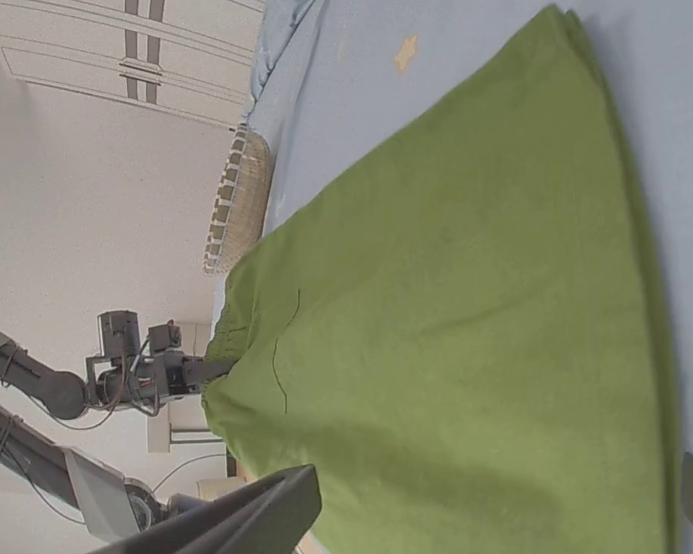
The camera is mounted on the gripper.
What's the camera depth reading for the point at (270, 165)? 67.6 cm
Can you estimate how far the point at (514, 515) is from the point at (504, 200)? 12.7 cm
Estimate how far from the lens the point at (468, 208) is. 17.4 cm
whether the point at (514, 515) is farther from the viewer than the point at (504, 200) no
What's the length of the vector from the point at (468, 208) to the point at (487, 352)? 6.8 cm
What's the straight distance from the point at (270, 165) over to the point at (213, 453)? 336.6 cm
